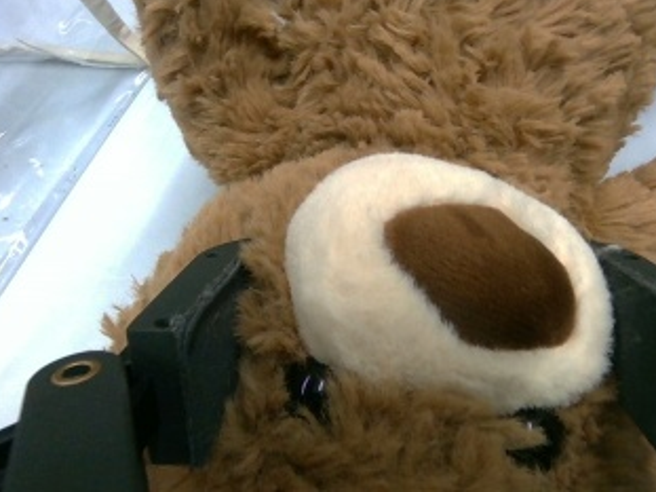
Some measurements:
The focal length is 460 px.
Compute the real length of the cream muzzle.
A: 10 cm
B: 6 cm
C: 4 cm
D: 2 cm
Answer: B: 6 cm
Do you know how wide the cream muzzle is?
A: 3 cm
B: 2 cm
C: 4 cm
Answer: C: 4 cm
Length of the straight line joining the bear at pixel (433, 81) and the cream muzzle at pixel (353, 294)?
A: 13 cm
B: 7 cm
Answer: B: 7 cm
